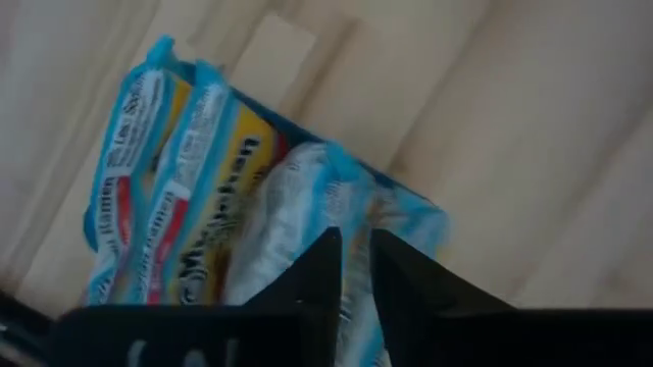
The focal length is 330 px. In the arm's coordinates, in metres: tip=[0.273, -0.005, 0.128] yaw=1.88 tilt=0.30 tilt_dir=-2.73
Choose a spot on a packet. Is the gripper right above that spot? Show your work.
Packet: at (155, 91)
Spot straight below the gripper: (348, 202)
Gap right in the image ≈ -0.080 m
Gap up in the image ≈ 0.057 m
Image right, in the arm's axes = (cos(yaw), sin(yaw)) = (cos(1.88), sin(1.88)) = (-0.304, 0.953)
Image up, in the arm's axes = (-sin(yaw), cos(yaw)) = (-0.953, -0.304)
Move = gap right × image right + gap up × image up = -0.080 × (-0.304, 0.953) + 0.057 × (-0.953, -0.304) = (-0.030, -0.094) m
New position = tip + move = (0.273, -0.005) + (-0.030, -0.094) = (0.243, -0.099) m
Length of the move = √((-0.030)² + (-0.094)²) = 0.099 m
Lined up (within 0.02 m)? 0.099 ≥ 0.02, so no
